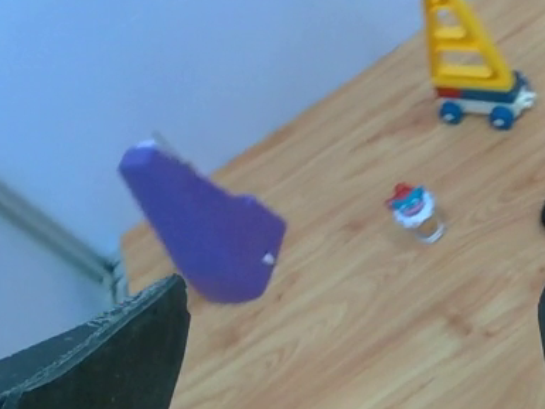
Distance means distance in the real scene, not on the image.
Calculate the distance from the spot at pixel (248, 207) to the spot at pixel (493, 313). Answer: The 3D distance between the spot at pixel (248, 207) and the spot at pixel (493, 313) comes to 29.3 cm.
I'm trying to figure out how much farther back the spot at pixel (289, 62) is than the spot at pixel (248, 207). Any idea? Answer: The spot at pixel (289, 62) is farther from the camera than the spot at pixel (248, 207) by 12.1 cm.
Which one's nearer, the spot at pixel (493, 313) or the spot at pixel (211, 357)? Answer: Measured from the camera, the closer of the spot at pixel (493, 313) and the spot at pixel (211, 357) is the spot at pixel (493, 313).
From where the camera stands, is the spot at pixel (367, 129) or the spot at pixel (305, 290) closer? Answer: The spot at pixel (367, 129) and the spot at pixel (305, 290) differ in depth, and the closer of them is the spot at pixel (305, 290).
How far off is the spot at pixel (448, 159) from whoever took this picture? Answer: The estimated depth of the spot at pixel (448, 159) from the camera is 67.1 cm.
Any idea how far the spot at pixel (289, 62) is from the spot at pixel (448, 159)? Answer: The segment joining the spot at pixel (289, 62) and the spot at pixel (448, 159) has a length of 26.3 cm.
